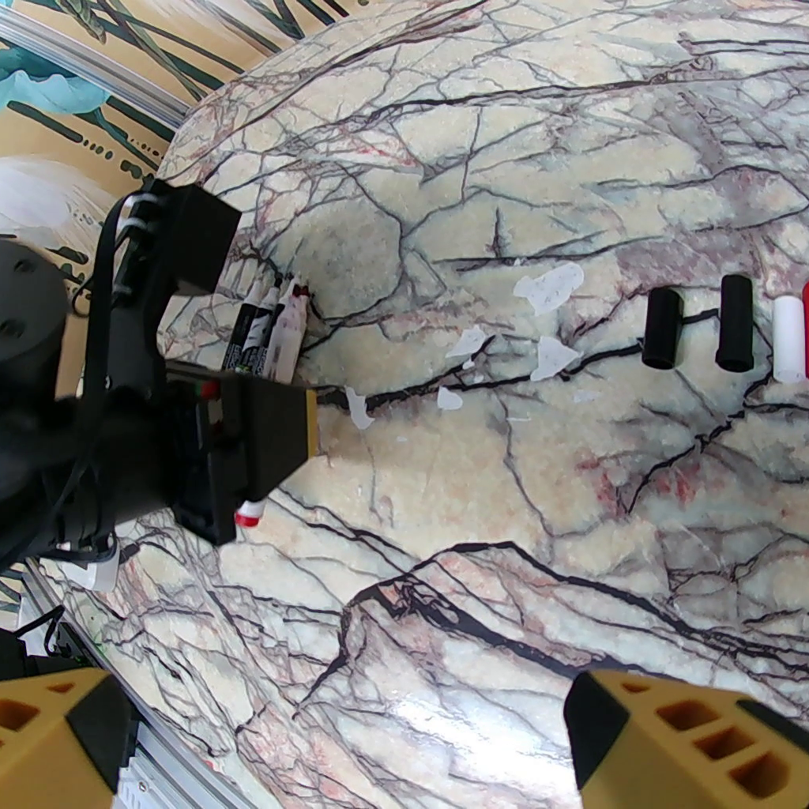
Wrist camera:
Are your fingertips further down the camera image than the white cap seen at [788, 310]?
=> Yes.
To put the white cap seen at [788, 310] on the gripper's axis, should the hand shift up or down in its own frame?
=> Up.
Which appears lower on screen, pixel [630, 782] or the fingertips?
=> Pixel [630, 782].
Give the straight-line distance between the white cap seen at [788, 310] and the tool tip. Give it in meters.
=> 0.192 m.
